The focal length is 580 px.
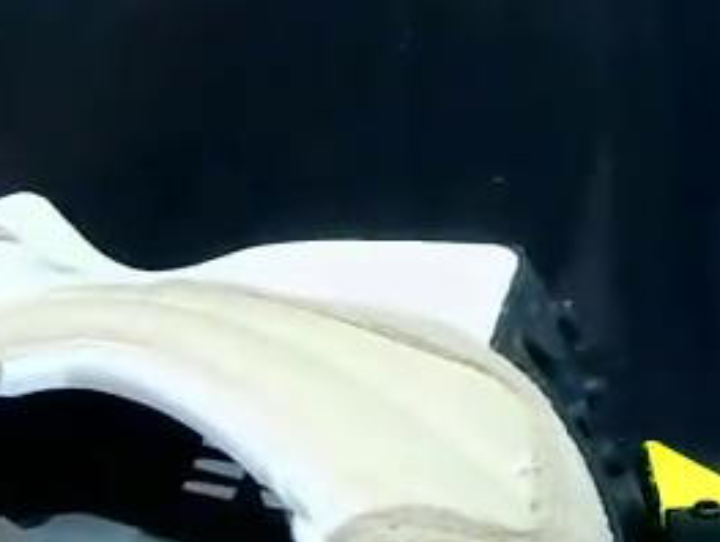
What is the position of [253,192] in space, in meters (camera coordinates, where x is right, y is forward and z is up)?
(-0.046, 0.238, 0.031)

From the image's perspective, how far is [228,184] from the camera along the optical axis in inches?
9.43

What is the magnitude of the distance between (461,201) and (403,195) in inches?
0.92

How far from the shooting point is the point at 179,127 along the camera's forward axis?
0.796 feet

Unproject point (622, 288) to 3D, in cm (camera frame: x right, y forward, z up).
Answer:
(10.7, 21.8, -0.8)

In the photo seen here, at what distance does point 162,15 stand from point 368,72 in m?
0.108

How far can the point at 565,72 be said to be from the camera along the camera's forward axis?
22.1cm

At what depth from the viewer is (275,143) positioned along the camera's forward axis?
0.777 feet

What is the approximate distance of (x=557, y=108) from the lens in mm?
222

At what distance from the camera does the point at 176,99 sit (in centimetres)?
24.3

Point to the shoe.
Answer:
[223,384]

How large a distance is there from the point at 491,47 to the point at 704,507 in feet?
0.654

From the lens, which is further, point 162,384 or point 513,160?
point 513,160

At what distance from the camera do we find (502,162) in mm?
225

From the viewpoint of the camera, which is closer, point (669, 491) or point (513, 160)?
point (669, 491)

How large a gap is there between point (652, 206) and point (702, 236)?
0.027 m

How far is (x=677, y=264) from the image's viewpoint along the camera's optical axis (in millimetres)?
215

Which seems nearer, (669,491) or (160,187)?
(669,491)
